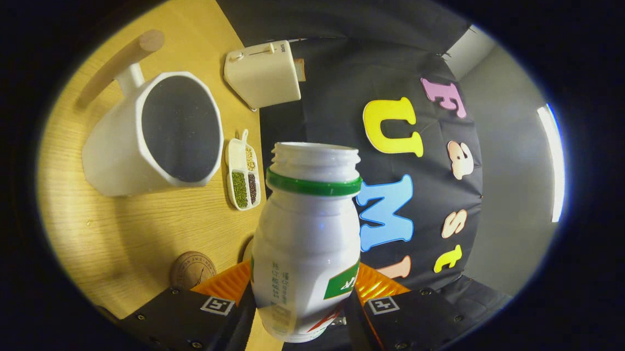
### Tell me the distance between the camera and the pale toaster-like box near (264, 73).
approximately 32.4 centimeters

### Would you say the spot at (352, 236) is behind the spot at (392, 69), depth-wise, from the camera's view?
no

### How far away from the viewer does the coaster near (193, 269) sit?
approximately 15.0 centimeters

### What's the depth to the bottle near (306, 240)?
approximately 6.9 centimeters

### what's the real distance the small divided dish near (243, 175) to the bottle near (306, 240)
approximately 31.4 centimeters

